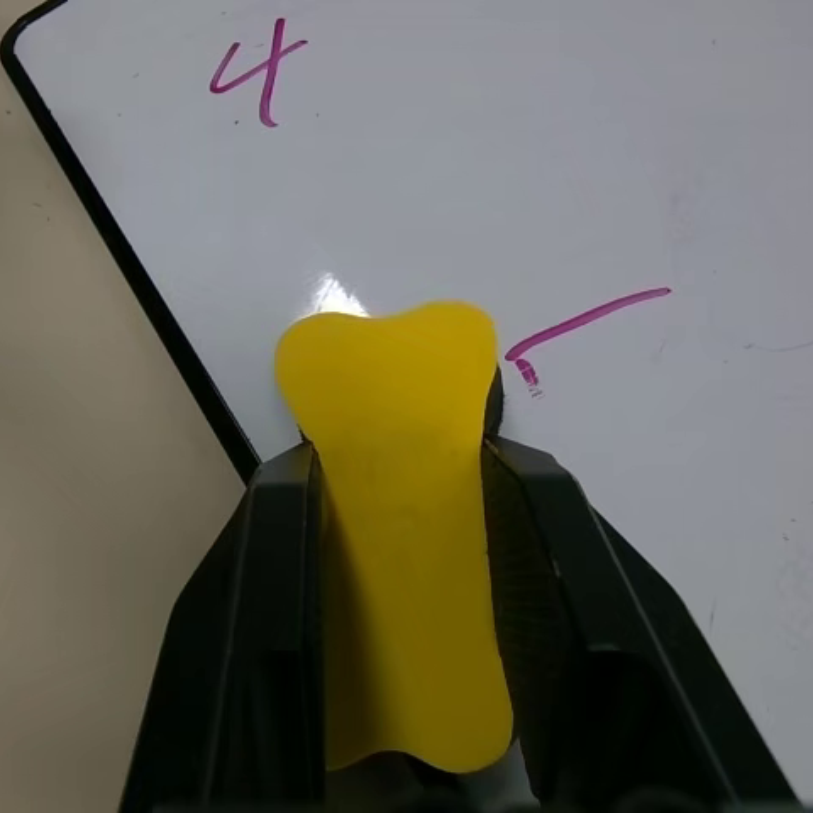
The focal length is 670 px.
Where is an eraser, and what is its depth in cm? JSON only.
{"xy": [397, 541], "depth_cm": 9.1}
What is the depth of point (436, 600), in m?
0.088
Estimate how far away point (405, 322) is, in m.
0.102
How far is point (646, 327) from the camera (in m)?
0.120
